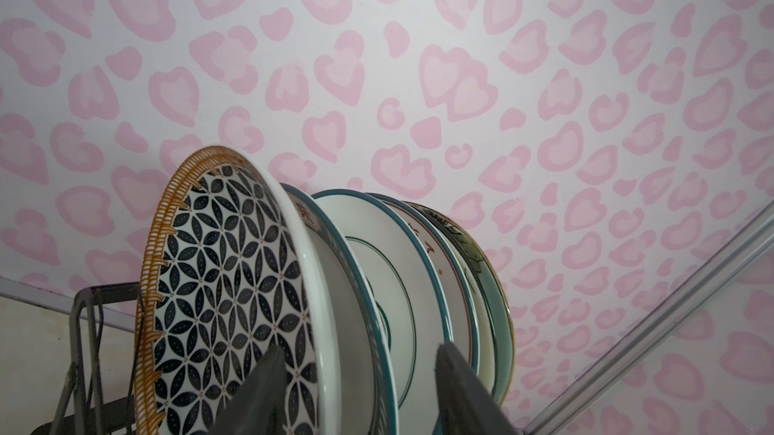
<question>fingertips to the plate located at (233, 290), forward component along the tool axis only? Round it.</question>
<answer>8 cm</answer>
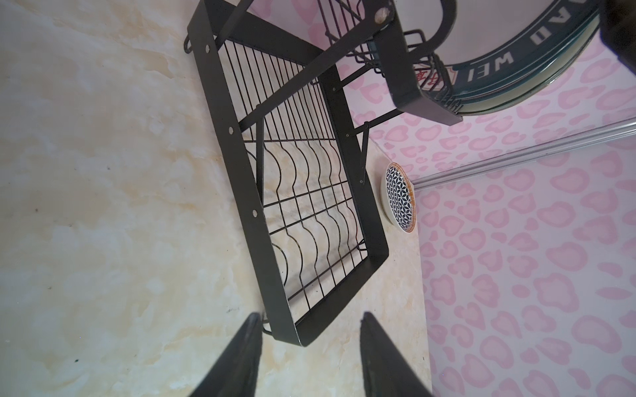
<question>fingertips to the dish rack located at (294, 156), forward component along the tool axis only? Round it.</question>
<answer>32 cm</answer>
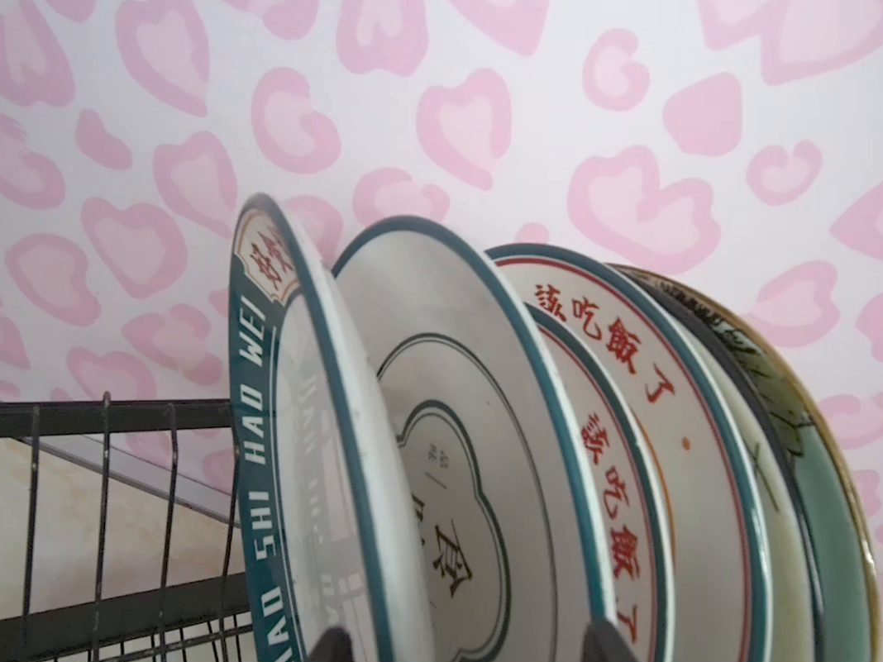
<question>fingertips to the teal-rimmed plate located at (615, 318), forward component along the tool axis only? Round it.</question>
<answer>10 cm</answer>
